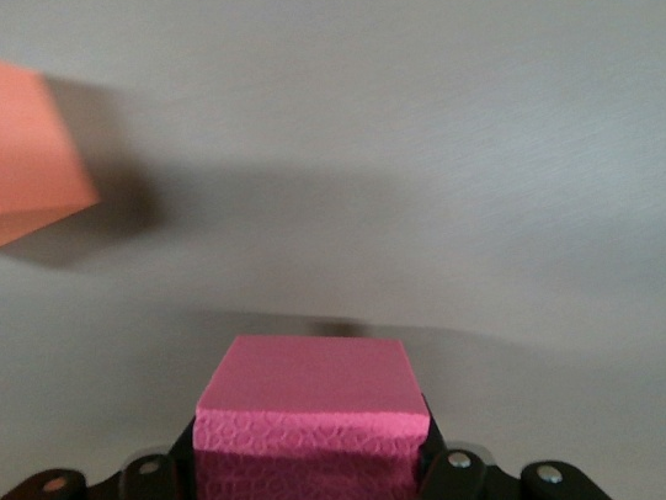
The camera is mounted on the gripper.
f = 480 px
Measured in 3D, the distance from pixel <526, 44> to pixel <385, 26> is 5.8 centimetres.
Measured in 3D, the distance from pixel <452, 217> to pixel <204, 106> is 11.5 centimetres.
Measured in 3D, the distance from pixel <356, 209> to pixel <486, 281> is 6.4 centimetres.
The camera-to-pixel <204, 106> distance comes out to 20.3 centimetres.
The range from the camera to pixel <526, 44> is 18.9 centimetres.
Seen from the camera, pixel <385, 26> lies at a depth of 19.2 centimetres.
